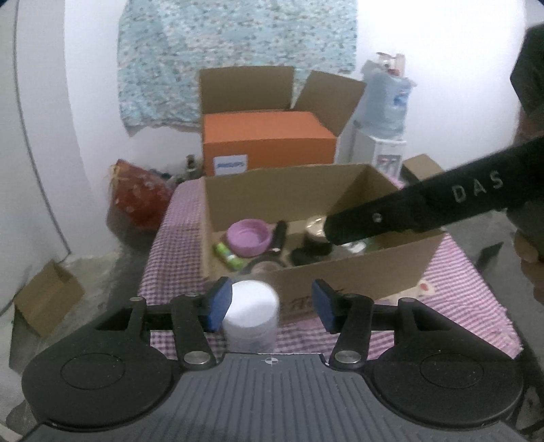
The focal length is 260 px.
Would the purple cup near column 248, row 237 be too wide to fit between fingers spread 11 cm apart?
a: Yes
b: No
b: No

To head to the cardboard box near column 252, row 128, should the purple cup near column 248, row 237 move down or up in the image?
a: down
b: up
b: up

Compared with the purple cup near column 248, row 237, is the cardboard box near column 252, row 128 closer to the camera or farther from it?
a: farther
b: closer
a: farther

